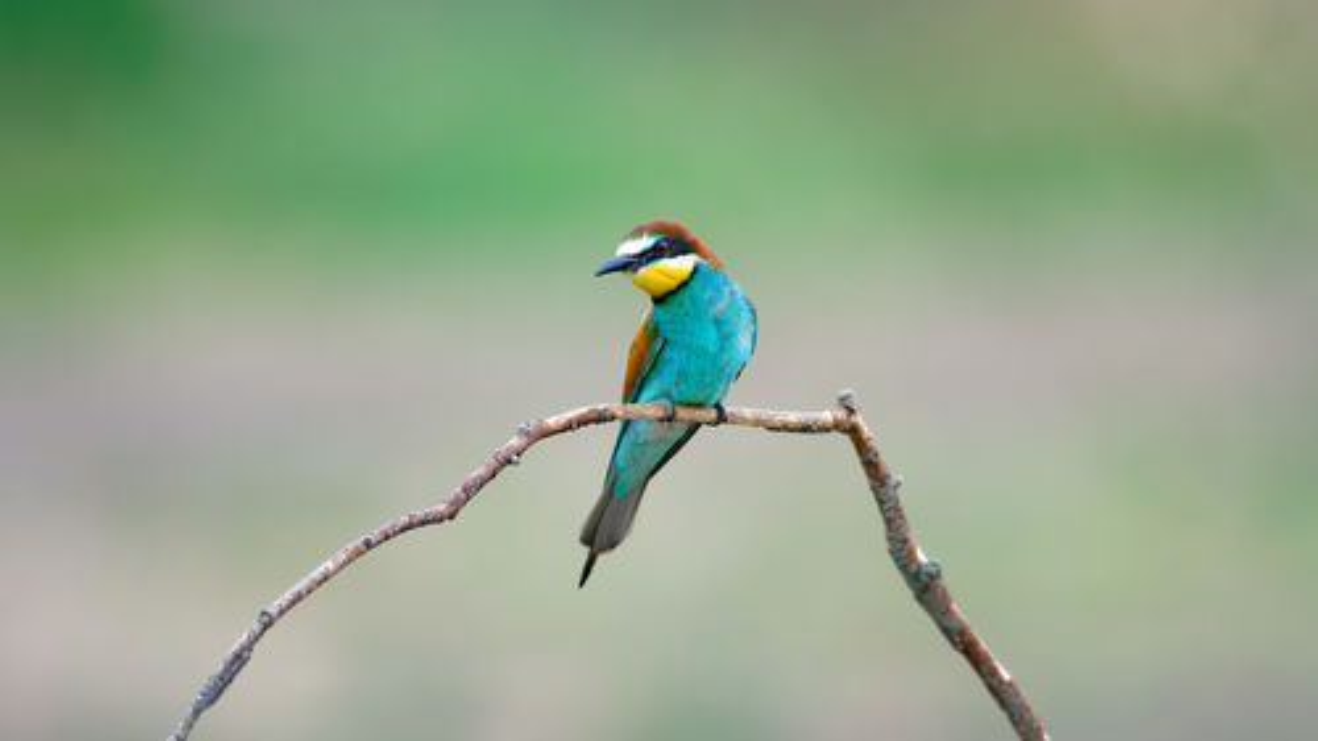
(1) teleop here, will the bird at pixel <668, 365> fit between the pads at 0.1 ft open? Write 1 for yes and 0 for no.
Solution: 0
